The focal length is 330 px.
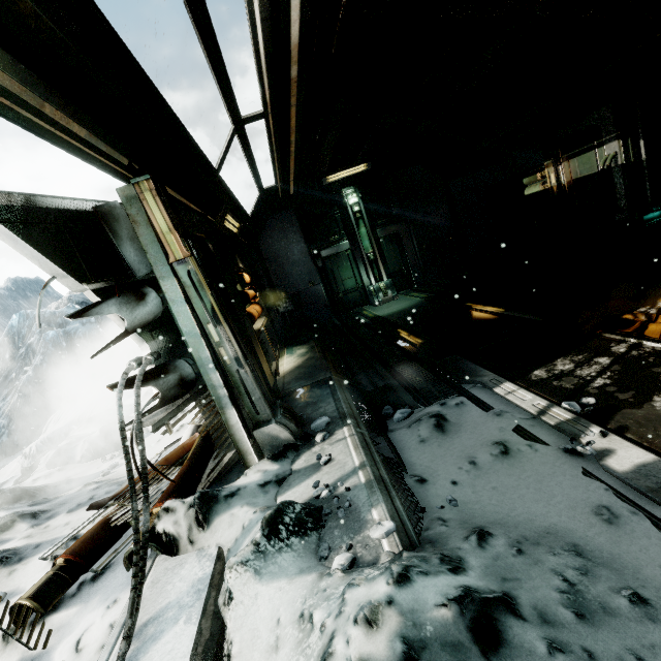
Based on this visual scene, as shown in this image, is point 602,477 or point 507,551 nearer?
point 507,551

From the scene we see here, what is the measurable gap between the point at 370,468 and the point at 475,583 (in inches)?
45.3

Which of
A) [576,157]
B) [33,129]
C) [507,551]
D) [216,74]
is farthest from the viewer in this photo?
[576,157]

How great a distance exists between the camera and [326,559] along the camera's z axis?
196 cm

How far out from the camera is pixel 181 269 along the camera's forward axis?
2.64 metres

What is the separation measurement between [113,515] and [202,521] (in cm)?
143

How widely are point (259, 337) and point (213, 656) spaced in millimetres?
4701

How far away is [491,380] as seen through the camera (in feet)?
13.3

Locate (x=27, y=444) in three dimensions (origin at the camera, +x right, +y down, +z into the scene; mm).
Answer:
(-10727, 4039, 11695)

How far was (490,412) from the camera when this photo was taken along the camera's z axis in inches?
136

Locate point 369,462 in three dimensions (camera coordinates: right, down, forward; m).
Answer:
(0.32, 1.09, 2.73)

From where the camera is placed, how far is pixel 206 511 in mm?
2559

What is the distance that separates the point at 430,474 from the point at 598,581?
1.26 m

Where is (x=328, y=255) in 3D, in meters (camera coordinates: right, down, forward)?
(-0.05, -2.64, 11.64)

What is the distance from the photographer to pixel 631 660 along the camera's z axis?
1.27 m

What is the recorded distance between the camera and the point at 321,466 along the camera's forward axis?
2.86 meters

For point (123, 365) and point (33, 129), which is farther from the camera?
point (123, 365)

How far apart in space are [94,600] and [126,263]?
276 cm

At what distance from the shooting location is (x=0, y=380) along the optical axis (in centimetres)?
1414

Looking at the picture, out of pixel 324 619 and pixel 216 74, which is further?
pixel 216 74

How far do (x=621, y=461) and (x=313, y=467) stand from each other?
2.31m

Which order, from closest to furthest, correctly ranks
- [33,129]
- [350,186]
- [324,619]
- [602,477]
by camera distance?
[324,619], [33,129], [602,477], [350,186]

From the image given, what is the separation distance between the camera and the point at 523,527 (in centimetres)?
209
